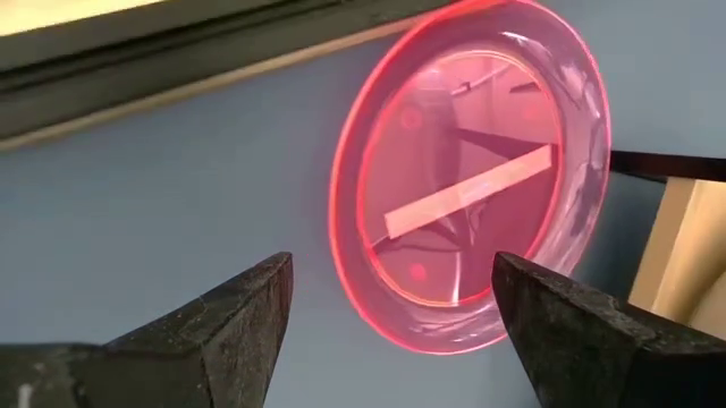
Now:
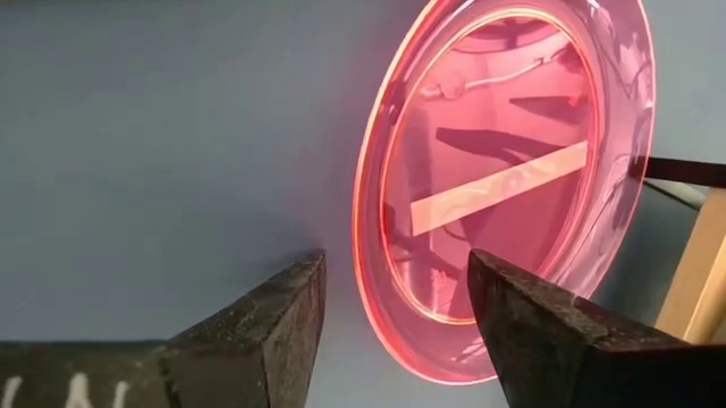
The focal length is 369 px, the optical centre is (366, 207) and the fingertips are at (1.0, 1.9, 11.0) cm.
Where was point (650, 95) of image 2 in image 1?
[600, 106]
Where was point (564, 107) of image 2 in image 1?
[524, 120]
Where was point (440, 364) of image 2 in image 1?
[425, 339]
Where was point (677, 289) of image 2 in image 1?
[648, 260]
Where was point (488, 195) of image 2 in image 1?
[462, 198]
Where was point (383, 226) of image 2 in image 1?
[362, 232]
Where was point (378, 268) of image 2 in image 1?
[358, 265]
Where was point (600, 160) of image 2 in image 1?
[565, 162]
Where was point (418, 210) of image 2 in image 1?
[392, 218]
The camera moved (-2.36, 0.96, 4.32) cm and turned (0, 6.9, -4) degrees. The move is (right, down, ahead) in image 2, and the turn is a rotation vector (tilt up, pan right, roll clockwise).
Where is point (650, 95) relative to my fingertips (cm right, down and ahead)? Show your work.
Match in image 1: (600, 106)
Lens distortion: small
With the camera's turn undone = (600, 106) rotated by (0, -6.9, 4) degrees = (548, 127)
Parallax in x = 548 - 650 = -102 px
Pixels from centre = 548 - 366 = 182 px
Depth = (focal length × move right - pixels from centre × move ahead) / parallax = (369 × (-2.36) - 182 × 4.32) / (-102) = (-870.84 - 786.24) / (-102) = -1657.08 / (-102) = 16.2 cm
Right of the camera ≈ 12.7 cm
Down from the camera ≈ -5.0 cm
From the fingertips = (right, down, depth) - fingertips = (12.7, -5.0, 16.2) - (1.0, 1.9, 11.0) = (11.7, -6.9, 5.2) cm
Is that point where the fingertips would close? no
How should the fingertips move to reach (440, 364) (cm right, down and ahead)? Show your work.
Match in image 1: (425, 339)
Lens distortion: small
With the camera's turn undone = (425, 339) rotated by (0, -6.9, 4) degrees = (371, 340)
Parallax in x = 371 - 440 = -69 px
Pixels from centre = 371 - 366 = 5 px
Depth = (focal length × move right - pixels from centre × move ahead) / parallax = (369 × (-2.36) - 5 × 4.32) / (-69) = (-870.84 - 21.6) / (-69) = -892.44 / (-69) = 12.9 cm
Right of the camera = (x - centre x) × depth / focal length = (440 - 366) × 12.9 / 369 = 2.6 cm
Down from the camera = (y - centre y) × depth / focal length = (364 - 207) × 12.9 / 369 = 5.5 cm
From the fingertips = (right, down, depth) - fingertips = (2.6, 5.5, 12.9) - (1.0, 1.9, 11.0) = (1.6, 3.6, 1.9) cm
Is that point where the fingertips would close? no
